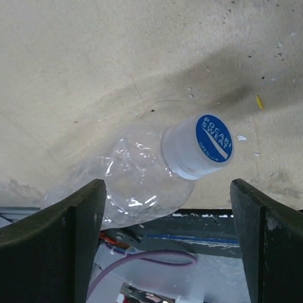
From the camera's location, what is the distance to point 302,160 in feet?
0.552

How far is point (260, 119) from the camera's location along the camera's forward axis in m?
0.153

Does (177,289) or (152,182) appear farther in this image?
(177,289)

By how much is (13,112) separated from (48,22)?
0.116 metres

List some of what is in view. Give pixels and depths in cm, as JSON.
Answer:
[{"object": "white-and-blue cap", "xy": [202, 143], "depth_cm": 12.5}]

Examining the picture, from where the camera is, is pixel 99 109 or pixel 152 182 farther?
pixel 99 109

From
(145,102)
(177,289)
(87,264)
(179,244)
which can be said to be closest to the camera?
(87,264)

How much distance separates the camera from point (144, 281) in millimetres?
754

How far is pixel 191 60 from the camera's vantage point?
0.138 meters

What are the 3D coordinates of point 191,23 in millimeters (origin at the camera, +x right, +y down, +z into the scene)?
(18, -57, 122)

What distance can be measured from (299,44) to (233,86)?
0.038 meters

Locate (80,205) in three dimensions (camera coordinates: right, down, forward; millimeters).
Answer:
(-28, 21, 111)

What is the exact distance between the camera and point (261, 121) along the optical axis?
15.4 centimetres

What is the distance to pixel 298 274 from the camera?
70mm

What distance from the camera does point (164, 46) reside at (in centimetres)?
13.7

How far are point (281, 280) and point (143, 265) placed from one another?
530 mm

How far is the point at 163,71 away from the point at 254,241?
0.096 m

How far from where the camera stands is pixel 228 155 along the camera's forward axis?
0.435ft
